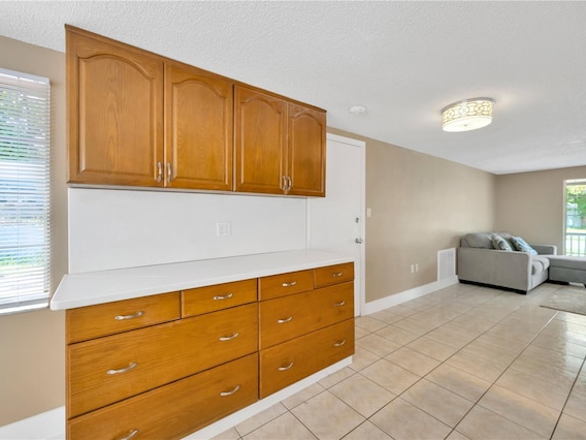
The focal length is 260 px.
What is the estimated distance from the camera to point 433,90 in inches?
82.6

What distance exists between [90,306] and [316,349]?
1469mm

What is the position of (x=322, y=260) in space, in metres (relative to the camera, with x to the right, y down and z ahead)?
(0.21, 0.31, 1.96)

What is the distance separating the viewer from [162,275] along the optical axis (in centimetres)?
144

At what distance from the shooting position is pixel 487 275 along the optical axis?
4.62m

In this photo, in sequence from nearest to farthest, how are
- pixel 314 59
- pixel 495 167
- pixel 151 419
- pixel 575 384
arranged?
pixel 151 419 → pixel 314 59 → pixel 575 384 → pixel 495 167

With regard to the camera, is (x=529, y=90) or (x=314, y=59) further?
(x=529, y=90)

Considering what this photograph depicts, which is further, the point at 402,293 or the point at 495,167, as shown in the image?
the point at 495,167

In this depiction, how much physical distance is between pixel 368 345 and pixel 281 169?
1.88 metres

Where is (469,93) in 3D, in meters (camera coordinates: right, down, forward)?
(1.41, -1.01, 2.16)

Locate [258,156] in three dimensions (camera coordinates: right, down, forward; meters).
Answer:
(-0.27, -0.48, 1.96)

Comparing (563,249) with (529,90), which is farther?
(563,249)

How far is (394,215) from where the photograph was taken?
12.1 feet

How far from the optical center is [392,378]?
2053 mm

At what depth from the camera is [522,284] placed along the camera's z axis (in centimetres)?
425

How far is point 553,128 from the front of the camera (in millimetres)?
3076

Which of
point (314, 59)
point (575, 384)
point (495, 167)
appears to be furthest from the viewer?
point (495, 167)

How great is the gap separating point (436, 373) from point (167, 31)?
2.98 metres

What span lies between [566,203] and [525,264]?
258 centimetres

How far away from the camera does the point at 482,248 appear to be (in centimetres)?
480

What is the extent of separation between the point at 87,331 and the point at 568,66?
3134mm

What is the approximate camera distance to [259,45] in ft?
4.89

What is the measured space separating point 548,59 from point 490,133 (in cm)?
174
